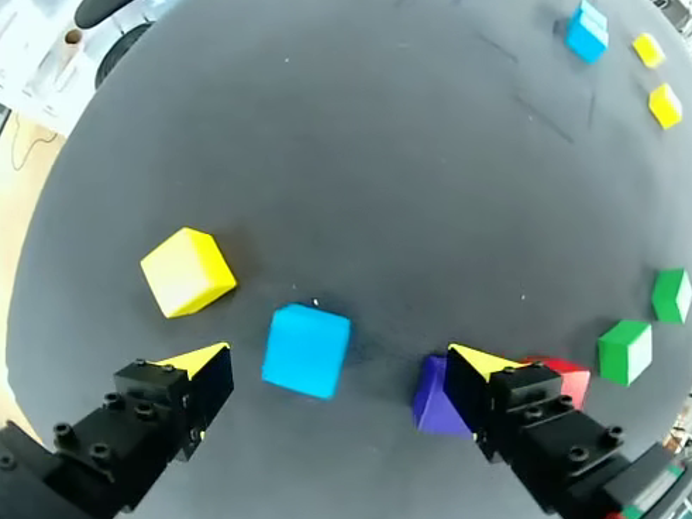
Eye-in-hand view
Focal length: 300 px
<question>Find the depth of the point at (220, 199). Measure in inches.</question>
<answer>5.6</answer>
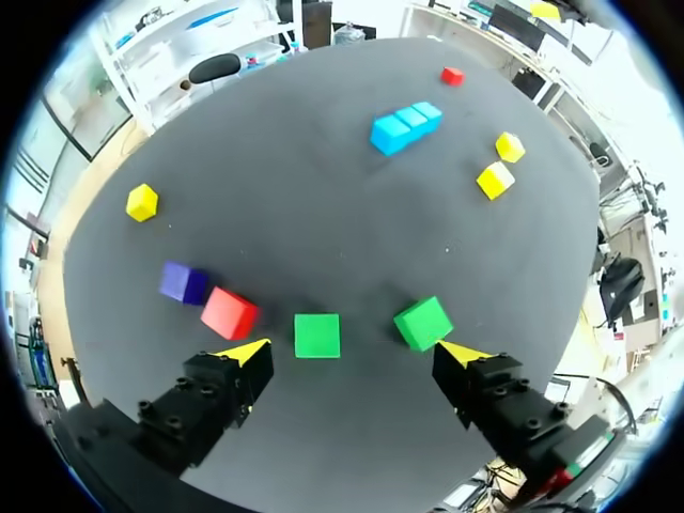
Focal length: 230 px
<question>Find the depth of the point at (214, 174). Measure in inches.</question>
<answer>8.1</answer>
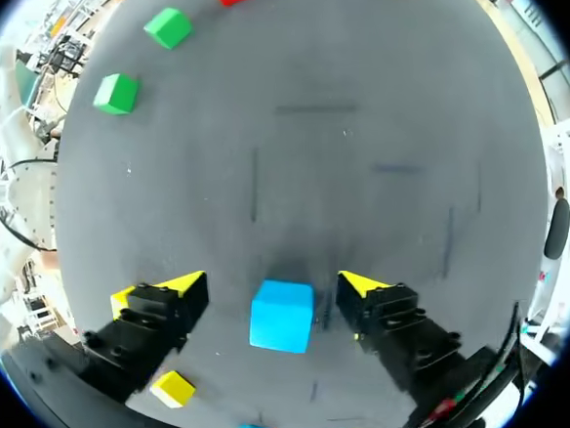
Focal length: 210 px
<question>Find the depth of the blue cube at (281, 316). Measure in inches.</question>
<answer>3.6</answer>
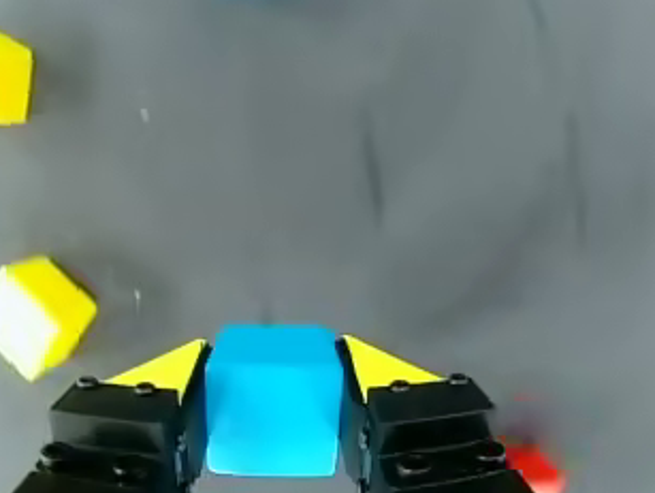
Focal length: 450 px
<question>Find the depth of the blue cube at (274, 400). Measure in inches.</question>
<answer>3.5</answer>
